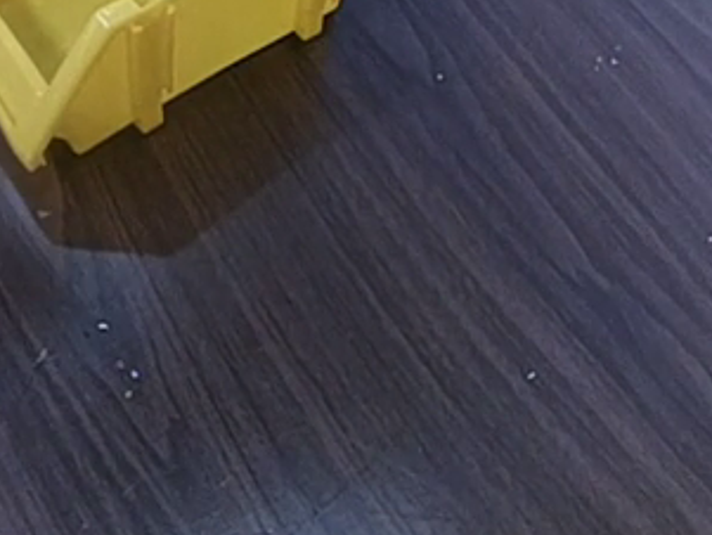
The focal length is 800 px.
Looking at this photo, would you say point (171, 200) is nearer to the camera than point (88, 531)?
No.
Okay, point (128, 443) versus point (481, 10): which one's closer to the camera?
point (128, 443)
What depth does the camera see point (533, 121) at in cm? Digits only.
36.6
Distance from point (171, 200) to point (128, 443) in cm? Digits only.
9.9
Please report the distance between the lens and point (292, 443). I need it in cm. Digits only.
27.8
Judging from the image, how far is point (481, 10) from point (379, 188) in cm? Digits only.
12.9
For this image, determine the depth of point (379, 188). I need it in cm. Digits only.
33.4
